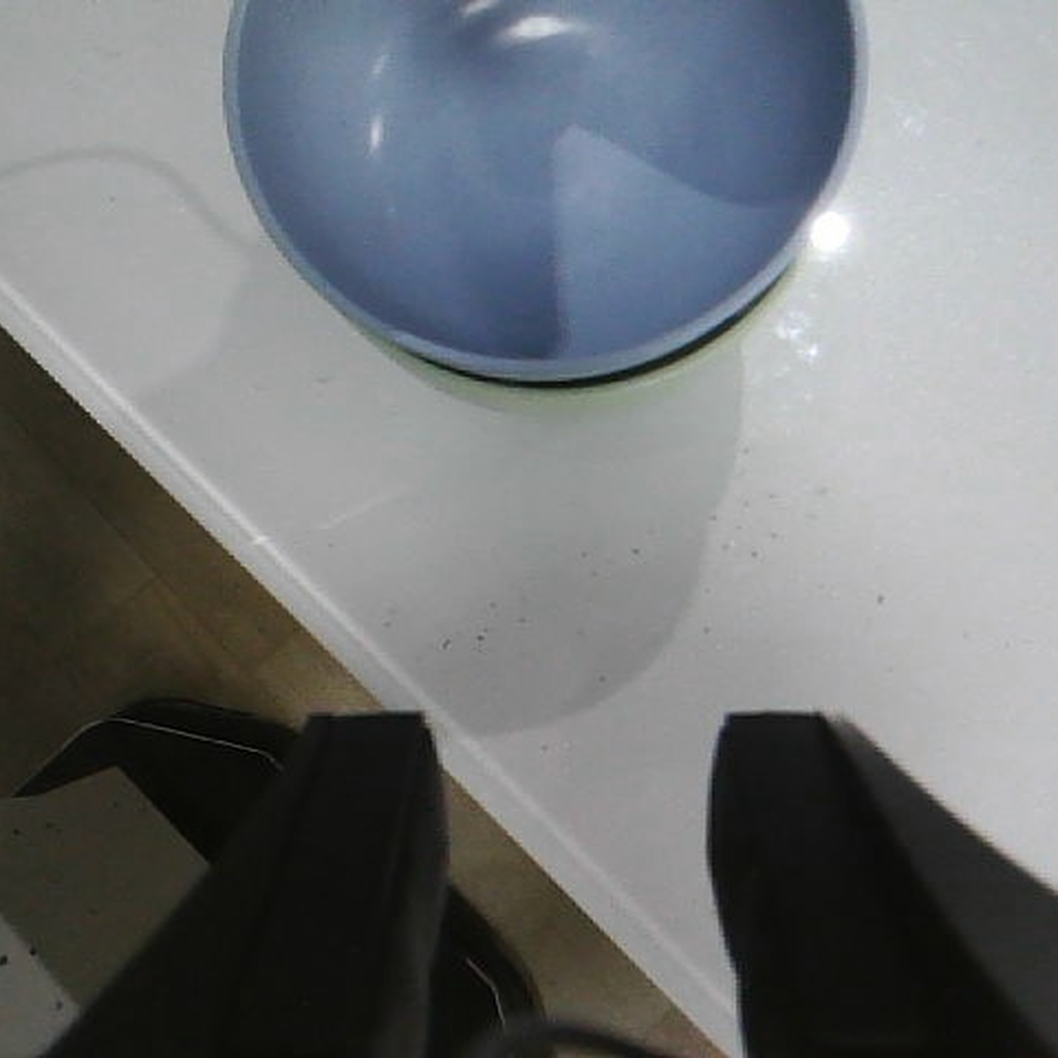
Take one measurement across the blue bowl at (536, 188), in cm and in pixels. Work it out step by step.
True size: about 13.0 cm
Edge pixels: (250, 190), (821, 190)
Size in the image = 821 - 250 = 571 px
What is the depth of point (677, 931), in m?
0.272
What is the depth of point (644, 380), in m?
0.255
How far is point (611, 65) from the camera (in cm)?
30.7
